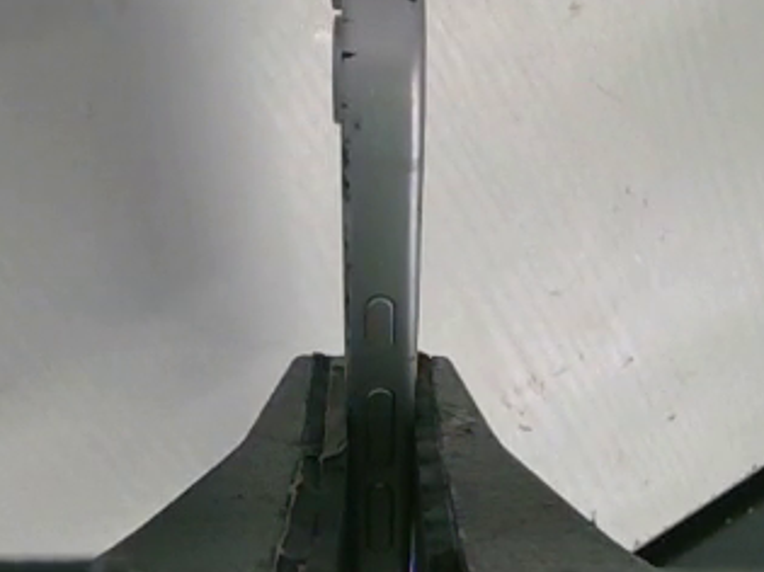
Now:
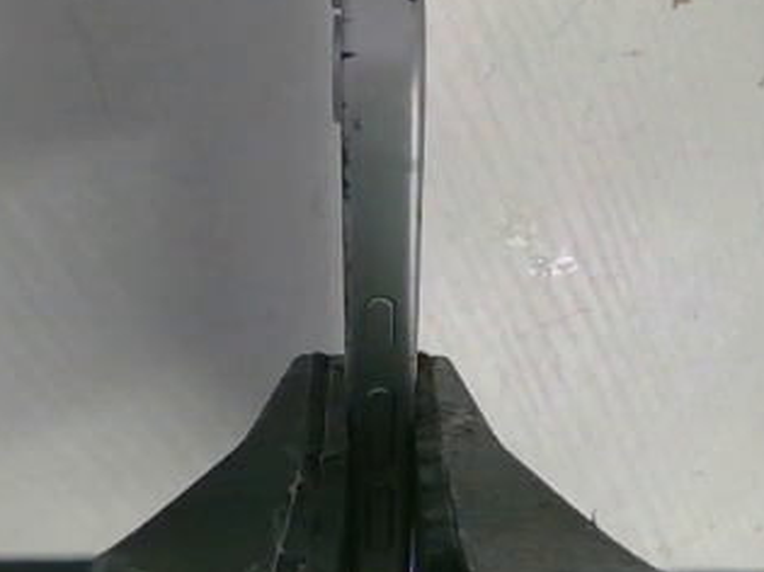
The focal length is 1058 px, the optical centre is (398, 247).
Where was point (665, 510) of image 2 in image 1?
[529, 334]
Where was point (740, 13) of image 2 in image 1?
out of view
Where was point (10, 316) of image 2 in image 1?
out of view
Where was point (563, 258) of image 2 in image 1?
hidden
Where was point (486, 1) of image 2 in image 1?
out of view
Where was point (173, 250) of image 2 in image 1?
out of view
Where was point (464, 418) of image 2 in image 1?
on the gripper
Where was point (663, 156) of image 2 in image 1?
out of view
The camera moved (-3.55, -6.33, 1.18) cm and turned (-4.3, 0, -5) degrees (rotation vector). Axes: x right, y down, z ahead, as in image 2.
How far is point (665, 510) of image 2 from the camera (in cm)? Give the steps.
Match in image 1: (529, 334)
Lens distortion: small
Without the rotation = (529, 334) rotated by (4.3, 0, 5) degrees = (524, 266)
Shift in y = 266 − 510 = -244 px
Pixels from centre = 266 − 247 = 19 px
Depth = (focal length × move down − pixels from centre × move ahead) ÷ shift = (1058 × (-6.33) − 19 × 1.18) ÷ (-244) = (-6697.14 − 22.42) ÷ (-244) = -6719.56 ÷ (-244) = 27.5 cm
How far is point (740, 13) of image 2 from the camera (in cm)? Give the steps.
Match in image 1: out of view, so can't triangulate
Depth ≈ 20.2 cm
